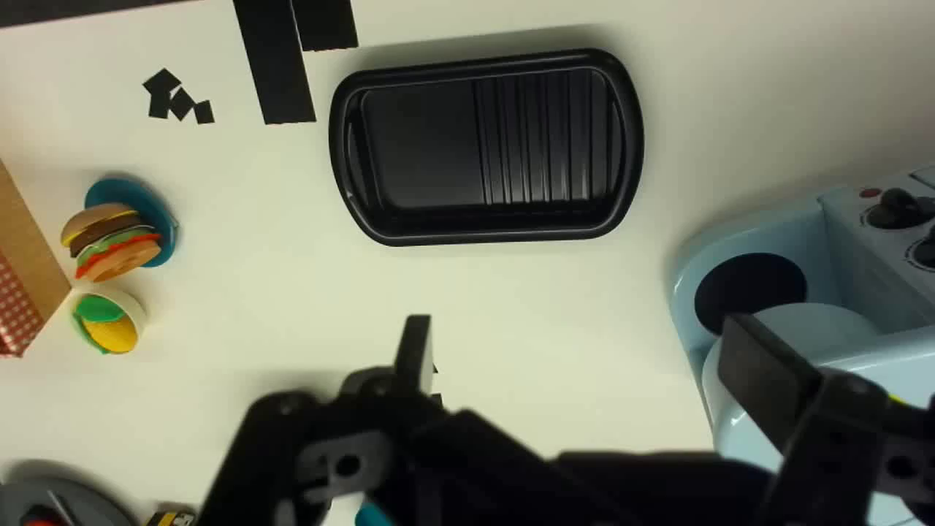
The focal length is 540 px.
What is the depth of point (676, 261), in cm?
47.3
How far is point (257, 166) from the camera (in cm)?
51.3
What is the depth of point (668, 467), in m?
0.094
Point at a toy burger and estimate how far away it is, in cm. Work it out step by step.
Pixel: (108, 238)
Endpoints: (97, 205), (124, 272)
Size in pixels = √((124 - 97)² + (272 - 205)²) = 72 px
Actual size ≈ 6.9 cm
Distance = focal length × actual size / size in pixels = 540 × 6.9 / 72 = 51.8 cm
